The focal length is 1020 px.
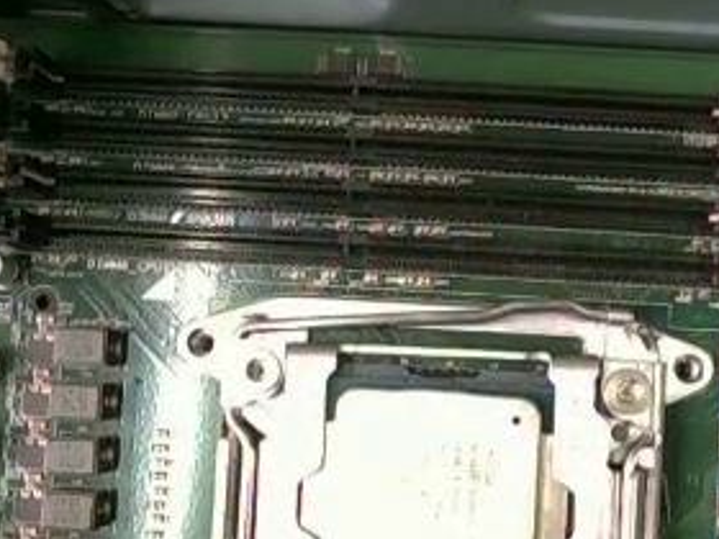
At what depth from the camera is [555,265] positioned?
0.634 ft

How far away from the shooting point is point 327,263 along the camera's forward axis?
0.652 feet

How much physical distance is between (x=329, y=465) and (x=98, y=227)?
6.5 cm

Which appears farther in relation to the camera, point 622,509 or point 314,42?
point 314,42

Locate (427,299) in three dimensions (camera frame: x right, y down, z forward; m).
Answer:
(0.013, 0.006, 0.196)

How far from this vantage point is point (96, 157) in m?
0.204

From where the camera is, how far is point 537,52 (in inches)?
7.80

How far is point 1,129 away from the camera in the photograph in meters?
0.196

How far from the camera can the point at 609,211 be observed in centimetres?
19.3

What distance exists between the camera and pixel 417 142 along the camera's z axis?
0.651 feet

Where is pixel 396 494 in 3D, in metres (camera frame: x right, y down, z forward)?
(0.007, 0.041, 0.186)

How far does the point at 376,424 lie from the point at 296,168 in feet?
0.171

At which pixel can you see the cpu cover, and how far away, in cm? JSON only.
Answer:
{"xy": [252, 481], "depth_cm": 19.2}

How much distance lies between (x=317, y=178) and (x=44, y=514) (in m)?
0.081

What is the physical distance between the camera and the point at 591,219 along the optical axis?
193 millimetres
